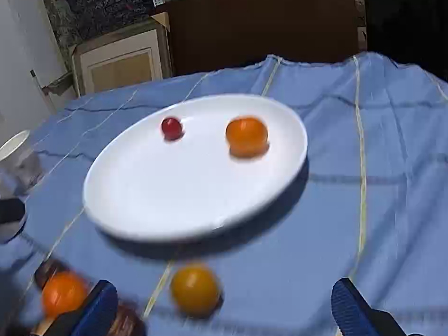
Q: How much is the width of the small orange located at (246, 133), in cm? A rough figure will do. Reply in plain English.
A: The true width of the small orange located at (246, 133) is 4cm.
Q: What distance is the white oval plate from the camera at, in cm? A rough figure will do. Reply in plain English.
A: The distance between the camera and the white oval plate comes out to 33cm.
Q: How far into the scene is the cup located at (14, 159), counting from the camera, in cm? A rough figure will do. Reply in plain English.
A: The distance from the camera to the cup located at (14, 159) is 35cm.
